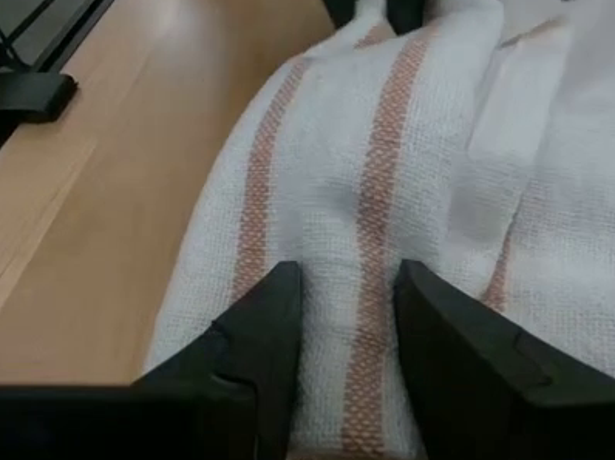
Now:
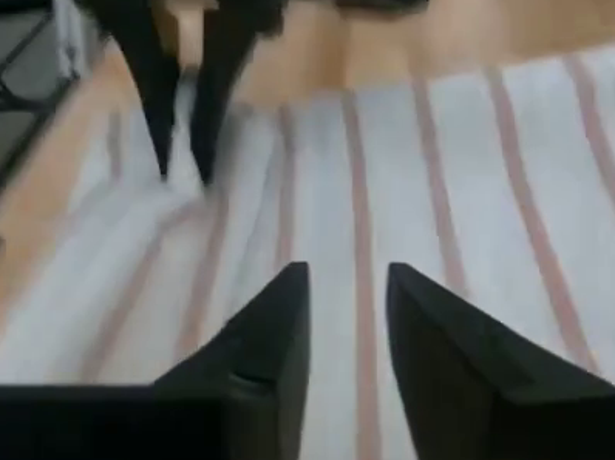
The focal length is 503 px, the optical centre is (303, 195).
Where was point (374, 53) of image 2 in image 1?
out of view
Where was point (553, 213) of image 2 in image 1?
out of view
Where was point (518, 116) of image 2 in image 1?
out of view
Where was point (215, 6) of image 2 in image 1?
out of view
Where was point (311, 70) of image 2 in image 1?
out of view
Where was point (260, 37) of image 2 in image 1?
out of view
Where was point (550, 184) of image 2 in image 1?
out of view
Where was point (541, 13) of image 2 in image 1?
out of view
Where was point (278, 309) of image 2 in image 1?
on the gripper
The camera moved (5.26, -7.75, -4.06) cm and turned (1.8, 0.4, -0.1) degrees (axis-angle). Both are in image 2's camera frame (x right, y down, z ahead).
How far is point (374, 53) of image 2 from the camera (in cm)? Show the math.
Same point in image 1: out of view, so can't triangulate
Depth by eye ~ 28.3 cm
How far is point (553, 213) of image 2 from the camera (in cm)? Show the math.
Same point in image 1: out of view, so can't triangulate
Depth by eye ~ 18.9 cm
